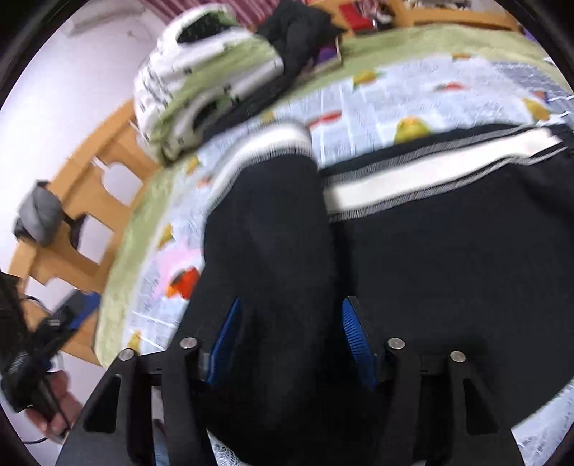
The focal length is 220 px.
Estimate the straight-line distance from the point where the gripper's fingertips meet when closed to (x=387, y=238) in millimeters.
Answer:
94

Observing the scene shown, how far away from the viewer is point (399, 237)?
0.16m

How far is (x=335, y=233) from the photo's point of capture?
0.19 meters

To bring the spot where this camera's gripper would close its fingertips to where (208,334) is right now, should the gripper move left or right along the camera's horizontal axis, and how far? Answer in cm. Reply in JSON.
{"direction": "left", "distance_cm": 3.5}

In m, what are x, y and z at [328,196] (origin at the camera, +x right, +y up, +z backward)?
(0.037, 0.047, -0.211)

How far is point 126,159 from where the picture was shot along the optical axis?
66.1cm

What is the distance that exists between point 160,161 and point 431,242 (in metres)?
0.94

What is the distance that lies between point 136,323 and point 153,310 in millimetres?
71

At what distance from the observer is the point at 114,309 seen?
409mm

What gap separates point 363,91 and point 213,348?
446mm

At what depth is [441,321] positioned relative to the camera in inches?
4.58

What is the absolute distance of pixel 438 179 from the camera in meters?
0.15

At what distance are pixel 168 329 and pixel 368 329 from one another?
0.29 meters

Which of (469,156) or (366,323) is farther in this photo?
(469,156)

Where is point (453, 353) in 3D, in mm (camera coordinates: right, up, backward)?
(63, -43, -61)

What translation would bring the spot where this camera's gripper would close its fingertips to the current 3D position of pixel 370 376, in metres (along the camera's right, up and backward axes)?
(0.027, -0.010, 0.065)

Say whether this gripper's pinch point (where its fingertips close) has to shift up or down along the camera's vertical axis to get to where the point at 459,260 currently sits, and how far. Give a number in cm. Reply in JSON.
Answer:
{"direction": "up", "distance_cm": 2.5}

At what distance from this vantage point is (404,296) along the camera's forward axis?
14.1 cm

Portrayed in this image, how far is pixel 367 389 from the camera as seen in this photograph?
2.44 inches

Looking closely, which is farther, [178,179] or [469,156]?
[178,179]

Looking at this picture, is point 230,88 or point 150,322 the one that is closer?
point 150,322

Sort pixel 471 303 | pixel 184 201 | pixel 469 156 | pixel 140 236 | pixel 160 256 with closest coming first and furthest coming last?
pixel 471 303, pixel 469 156, pixel 160 256, pixel 184 201, pixel 140 236

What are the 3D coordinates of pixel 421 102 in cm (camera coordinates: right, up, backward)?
(19.5, 21.3, -23.7)

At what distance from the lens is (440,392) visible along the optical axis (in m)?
0.05

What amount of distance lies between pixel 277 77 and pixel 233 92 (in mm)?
123

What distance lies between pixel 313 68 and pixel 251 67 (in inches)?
7.02

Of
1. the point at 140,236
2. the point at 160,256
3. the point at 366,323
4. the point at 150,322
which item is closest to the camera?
the point at 366,323
